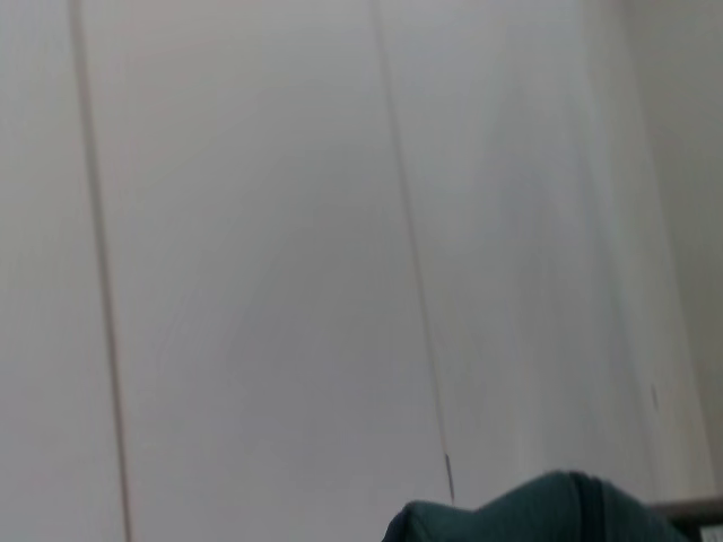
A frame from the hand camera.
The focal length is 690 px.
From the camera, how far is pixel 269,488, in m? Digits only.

0.534

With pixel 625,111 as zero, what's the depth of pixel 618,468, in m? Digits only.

-0.464

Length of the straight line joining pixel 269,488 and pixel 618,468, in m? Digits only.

0.785

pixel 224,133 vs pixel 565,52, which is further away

pixel 565,52

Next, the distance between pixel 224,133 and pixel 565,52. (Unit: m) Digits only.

0.954

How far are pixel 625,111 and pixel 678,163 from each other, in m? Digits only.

0.209

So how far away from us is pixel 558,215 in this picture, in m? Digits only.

1.126

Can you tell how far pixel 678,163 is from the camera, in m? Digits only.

1.674

